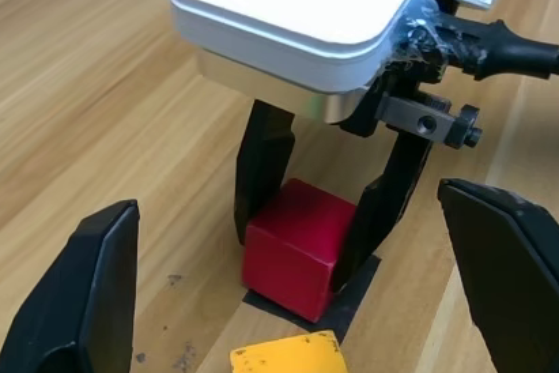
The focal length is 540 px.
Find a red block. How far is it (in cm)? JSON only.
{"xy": [295, 247], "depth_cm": 22.1}
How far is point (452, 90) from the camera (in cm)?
35.5
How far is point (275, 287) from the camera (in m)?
0.241
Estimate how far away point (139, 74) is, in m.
0.381
